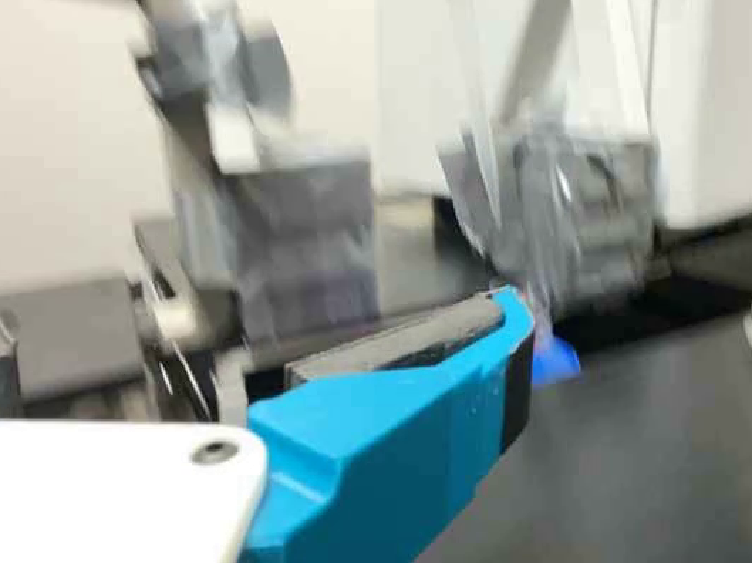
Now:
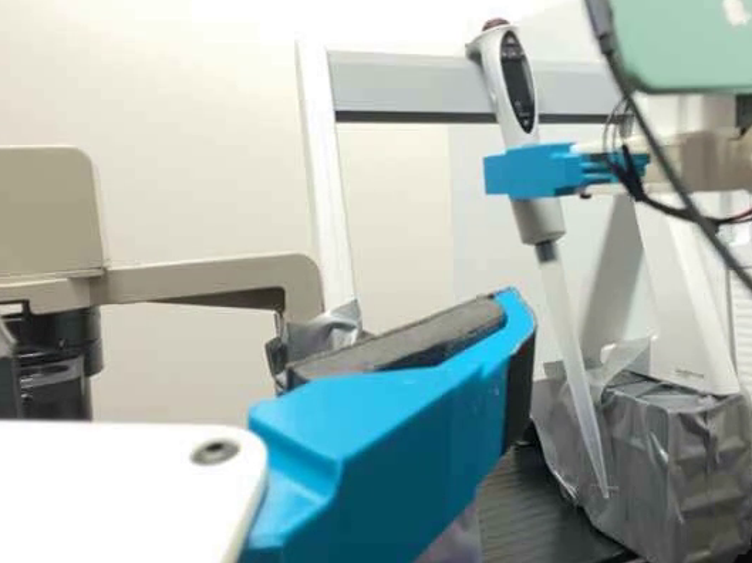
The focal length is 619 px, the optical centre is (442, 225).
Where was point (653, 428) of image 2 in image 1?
[560, 171]
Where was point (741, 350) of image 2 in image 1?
[657, 100]
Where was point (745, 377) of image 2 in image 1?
[658, 128]
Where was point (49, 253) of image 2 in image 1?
out of view
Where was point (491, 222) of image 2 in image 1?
out of view
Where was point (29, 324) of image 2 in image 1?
out of view
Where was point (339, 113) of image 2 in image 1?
out of view
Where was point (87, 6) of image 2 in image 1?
out of view
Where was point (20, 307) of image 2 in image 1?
out of view
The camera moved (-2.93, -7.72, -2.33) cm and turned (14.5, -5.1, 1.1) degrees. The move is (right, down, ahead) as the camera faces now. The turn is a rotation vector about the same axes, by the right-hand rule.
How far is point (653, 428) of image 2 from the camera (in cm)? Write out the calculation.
In image 1: (560, 171)
Lens distortion: small
Corrected for the turn = (560, 171) rotated by (-14.5, 5.1, -1.1) degrees = (620, 326)
Disparity in y = 326 - 428 = -102 px
Pixels from centre = 326 - 225 = 101 px
Depth = (focal length × move down - pixels from centre × move ahead) / disparity = (619 × (-7.72) - 101 × (-2.33)) / (-102) = (-4778.68 - (-235.33)) / (-102) = -4543.35 / (-102) = 44.5 cm
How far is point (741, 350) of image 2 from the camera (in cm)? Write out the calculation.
In image 1: (657, 100)
Lens distortion: small
Corrected for the turn = (657, 100) rotated by (-14.5, 5.1, -1.1) degrees = (715, 252)
Disparity in y = 252 - 350 = -98 px
Pixels from centre = 252 - 225 = 27 px
Depth = (focal length × move down - pixels from centre × move ahead) / disparity = (619 × (-7.72) - 27 × (-2.33)) / (-98) = (-4778.68 - (-62.91)) / (-98) = -4715.77 / (-98) = 48.1 cm
